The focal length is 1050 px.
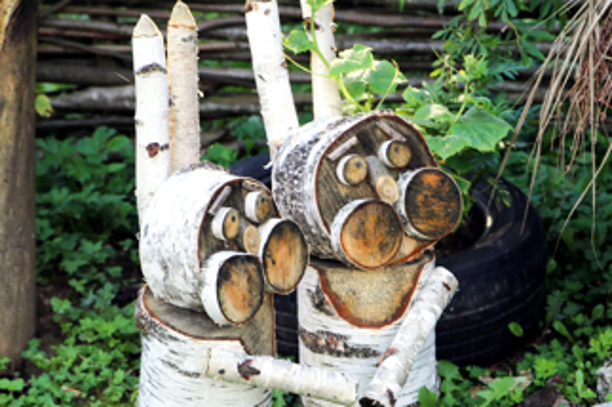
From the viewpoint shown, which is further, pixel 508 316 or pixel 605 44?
pixel 508 316

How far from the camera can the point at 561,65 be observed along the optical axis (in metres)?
2.83

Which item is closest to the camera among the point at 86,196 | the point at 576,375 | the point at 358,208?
the point at 358,208

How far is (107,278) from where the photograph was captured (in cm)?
391

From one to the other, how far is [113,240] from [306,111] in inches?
37.3

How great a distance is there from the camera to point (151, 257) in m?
2.57

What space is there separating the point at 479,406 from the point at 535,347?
0.48 m

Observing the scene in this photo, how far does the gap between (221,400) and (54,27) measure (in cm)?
217

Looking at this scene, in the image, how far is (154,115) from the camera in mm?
2711

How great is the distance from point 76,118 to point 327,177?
7.45 ft

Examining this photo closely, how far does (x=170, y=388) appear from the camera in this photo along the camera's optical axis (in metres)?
2.63

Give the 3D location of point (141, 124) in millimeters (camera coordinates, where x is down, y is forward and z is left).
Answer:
(-199, 2714, 416)

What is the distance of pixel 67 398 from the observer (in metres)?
3.21

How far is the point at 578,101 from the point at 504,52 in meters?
0.64

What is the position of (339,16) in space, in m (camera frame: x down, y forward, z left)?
(-0.74, 4.22, -0.13)

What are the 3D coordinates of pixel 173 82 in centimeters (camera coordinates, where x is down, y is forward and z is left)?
(-31, 279, 34)

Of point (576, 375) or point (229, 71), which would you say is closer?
point (576, 375)

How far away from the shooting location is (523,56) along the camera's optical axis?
10.2 ft

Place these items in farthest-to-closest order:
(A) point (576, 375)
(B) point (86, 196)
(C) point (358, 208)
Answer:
(B) point (86, 196) → (A) point (576, 375) → (C) point (358, 208)

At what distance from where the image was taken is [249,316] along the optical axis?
250 centimetres

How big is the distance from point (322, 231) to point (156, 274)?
413 mm

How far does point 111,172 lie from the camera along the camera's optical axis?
4348 millimetres

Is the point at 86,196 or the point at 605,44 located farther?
the point at 86,196
